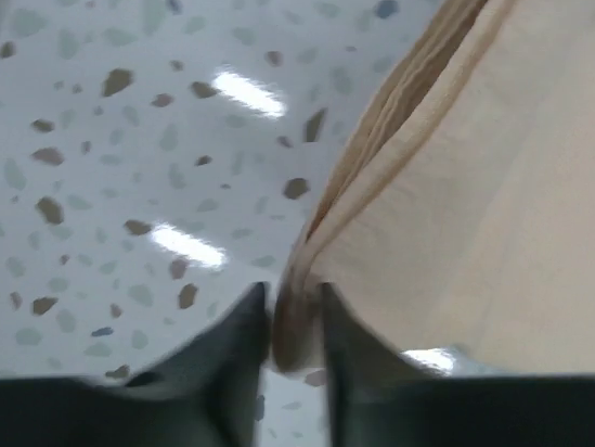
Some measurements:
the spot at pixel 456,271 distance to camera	280 millimeters
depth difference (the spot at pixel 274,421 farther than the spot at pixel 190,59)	44 millimeters
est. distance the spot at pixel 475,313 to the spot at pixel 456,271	36 millimeters
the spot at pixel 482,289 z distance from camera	286 millimeters
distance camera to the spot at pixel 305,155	293 millimeters
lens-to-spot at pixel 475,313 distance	290 millimeters
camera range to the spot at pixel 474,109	260 millimeters
